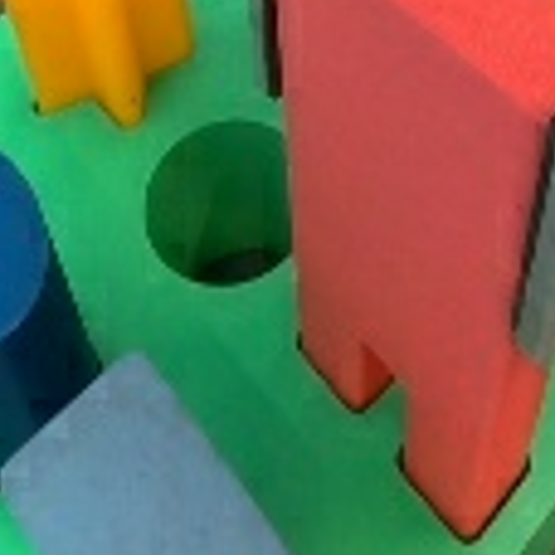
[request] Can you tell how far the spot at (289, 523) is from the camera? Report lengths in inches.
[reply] 7.3 in
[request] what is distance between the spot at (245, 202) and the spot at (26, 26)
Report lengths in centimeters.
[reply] 8.2 cm
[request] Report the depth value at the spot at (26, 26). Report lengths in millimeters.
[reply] 248 mm
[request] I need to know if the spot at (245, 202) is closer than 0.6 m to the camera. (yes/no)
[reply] yes
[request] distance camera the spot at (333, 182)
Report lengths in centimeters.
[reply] 15.9 cm
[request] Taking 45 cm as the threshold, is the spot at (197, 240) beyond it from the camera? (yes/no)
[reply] no
